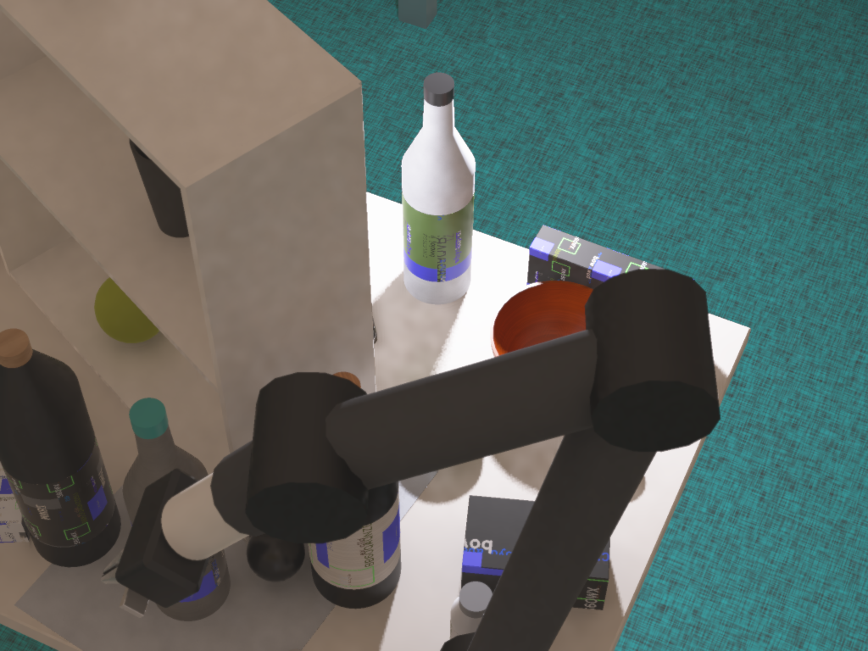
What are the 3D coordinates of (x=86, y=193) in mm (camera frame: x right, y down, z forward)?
(-328, -124, 1474)

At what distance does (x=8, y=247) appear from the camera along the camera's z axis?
5.665ft

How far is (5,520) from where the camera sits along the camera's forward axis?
152.8 centimetres

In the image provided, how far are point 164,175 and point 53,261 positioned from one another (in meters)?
0.448

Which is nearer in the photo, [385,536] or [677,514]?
[385,536]

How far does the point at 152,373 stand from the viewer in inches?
65.74

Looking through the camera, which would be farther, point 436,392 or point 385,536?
point 385,536

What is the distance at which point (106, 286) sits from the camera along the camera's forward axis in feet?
5.433

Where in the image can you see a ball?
(274, 558)

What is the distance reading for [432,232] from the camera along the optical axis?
1.642 m

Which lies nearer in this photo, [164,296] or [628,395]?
[628,395]

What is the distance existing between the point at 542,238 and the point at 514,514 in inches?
12.88

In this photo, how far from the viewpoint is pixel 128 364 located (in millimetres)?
1676

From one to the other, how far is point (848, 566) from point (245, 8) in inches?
63.95

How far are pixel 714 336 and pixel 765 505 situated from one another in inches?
36.54

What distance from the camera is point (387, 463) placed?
3.111 ft

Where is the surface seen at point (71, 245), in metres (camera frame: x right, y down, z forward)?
(-0.412, -0.091, 1.777)

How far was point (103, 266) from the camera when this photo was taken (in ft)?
4.662
